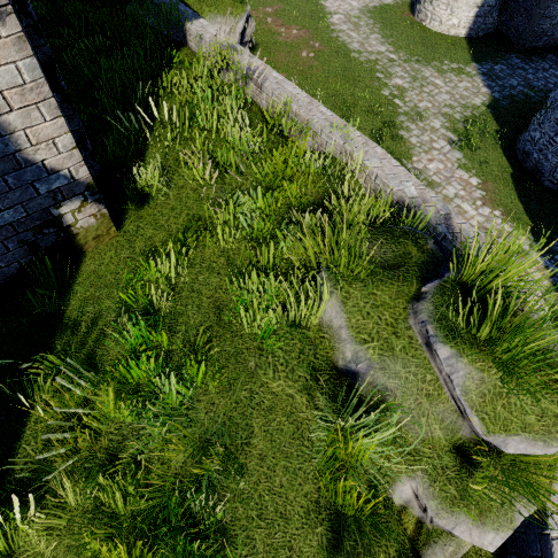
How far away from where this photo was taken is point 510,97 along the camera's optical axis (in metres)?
16.5

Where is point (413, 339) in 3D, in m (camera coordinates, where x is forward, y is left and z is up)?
(3.92, -1.37, -0.60)

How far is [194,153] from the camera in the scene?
558 centimetres

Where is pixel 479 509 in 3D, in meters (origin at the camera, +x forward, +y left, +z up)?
(3.35, -1.68, -1.93)

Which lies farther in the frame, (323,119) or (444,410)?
(323,119)

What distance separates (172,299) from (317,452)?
2377 millimetres

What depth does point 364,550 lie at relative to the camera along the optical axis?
346 cm

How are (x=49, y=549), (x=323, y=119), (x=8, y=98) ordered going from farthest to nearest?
1. (x=323, y=119)
2. (x=49, y=549)
3. (x=8, y=98)

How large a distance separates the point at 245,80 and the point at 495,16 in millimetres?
18915

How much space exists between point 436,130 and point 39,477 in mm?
16346

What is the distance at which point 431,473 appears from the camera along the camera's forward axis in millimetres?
3664

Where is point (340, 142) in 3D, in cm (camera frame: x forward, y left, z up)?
(649, -107, 244)

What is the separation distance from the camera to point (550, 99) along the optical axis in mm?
13480

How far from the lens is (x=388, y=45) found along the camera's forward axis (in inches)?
727

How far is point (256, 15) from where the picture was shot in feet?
63.9

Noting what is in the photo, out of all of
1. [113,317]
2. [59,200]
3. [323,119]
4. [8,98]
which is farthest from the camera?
[323,119]

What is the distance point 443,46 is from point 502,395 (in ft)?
68.8

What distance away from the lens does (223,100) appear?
6942 millimetres

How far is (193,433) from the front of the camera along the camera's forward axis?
3777 mm

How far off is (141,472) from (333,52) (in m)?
19.8

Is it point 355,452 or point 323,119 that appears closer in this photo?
point 355,452

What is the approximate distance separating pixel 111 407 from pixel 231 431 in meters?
1.22

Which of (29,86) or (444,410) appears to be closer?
(29,86)
